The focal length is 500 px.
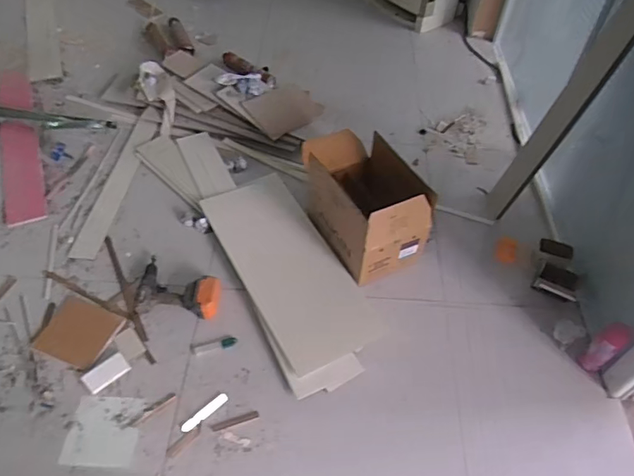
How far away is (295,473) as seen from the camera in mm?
1267

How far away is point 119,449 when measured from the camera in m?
1.281

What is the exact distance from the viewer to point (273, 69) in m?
2.138

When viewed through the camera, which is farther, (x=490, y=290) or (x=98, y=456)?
(x=490, y=290)

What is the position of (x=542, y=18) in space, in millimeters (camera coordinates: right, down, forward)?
(804, -782, 1762)

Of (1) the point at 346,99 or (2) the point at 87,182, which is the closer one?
(2) the point at 87,182

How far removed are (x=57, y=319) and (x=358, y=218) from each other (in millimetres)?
904

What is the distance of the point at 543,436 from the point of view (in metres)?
1.274

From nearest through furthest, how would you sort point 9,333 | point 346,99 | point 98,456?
point 98,456 → point 9,333 → point 346,99

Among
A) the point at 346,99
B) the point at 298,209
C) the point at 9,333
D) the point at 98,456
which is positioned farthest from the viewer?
the point at 346,99

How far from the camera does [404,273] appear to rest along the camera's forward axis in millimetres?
1559

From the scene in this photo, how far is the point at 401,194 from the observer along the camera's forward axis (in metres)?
1.422

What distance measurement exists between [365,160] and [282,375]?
678 mm

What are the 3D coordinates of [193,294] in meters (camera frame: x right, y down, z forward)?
(-0.360, 0.163, 1.479)

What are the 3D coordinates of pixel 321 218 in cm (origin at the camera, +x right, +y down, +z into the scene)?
(1.5, -6.0, 156.7)

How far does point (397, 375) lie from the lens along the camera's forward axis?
1.369m

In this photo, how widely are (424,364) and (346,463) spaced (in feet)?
1.087

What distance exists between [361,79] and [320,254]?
32.55 inches

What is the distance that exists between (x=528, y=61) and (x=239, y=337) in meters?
1.460

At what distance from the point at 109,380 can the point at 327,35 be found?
5.244ft

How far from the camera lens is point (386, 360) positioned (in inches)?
54.50

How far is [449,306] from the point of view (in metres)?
1.488

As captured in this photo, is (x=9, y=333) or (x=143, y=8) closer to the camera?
(x=9, y=333)
